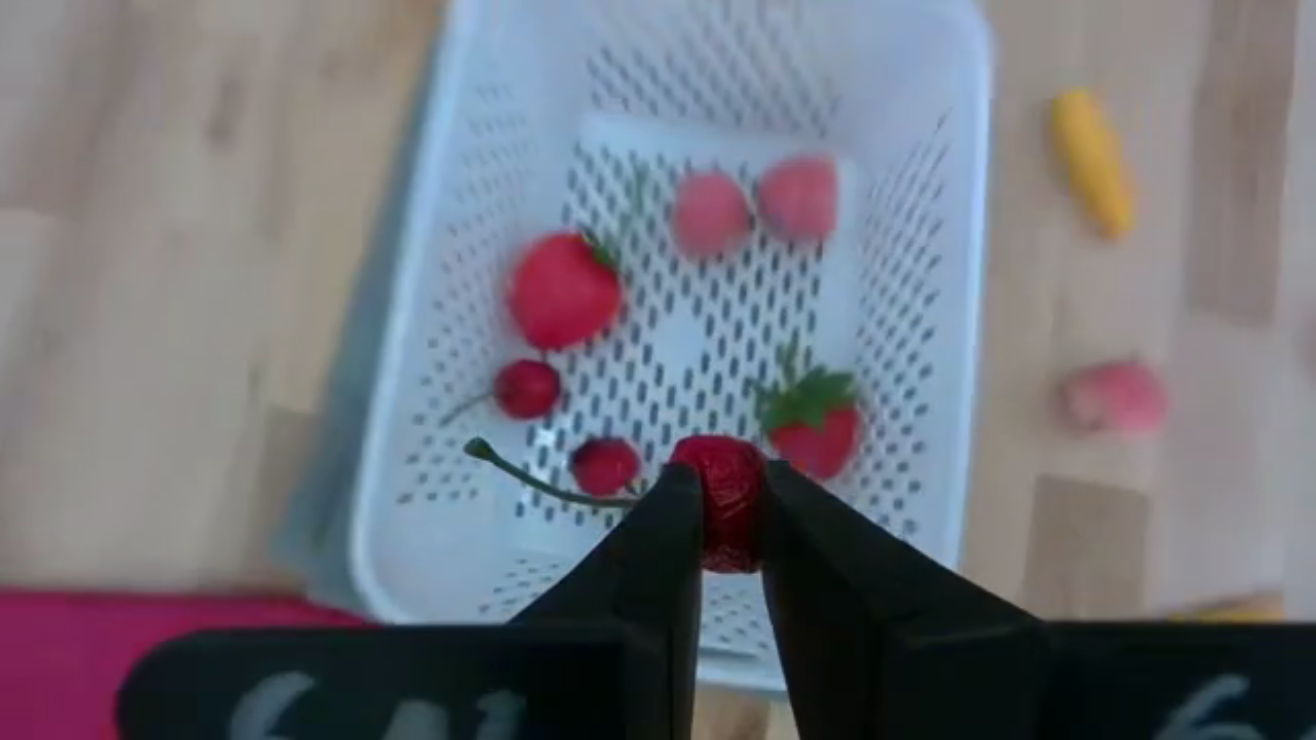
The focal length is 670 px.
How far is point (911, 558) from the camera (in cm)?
7.1
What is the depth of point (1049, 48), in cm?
28.0
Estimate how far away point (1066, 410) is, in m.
0.259
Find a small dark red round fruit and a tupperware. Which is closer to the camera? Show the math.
Small dark red round fruit: at (718, 500), depth ≈ 10.4 cm
Tupperware: at (679, 350), depth ≈ 25.4 cm
Depths: 10.4 < 25.4
Closer: small dark red round fruit
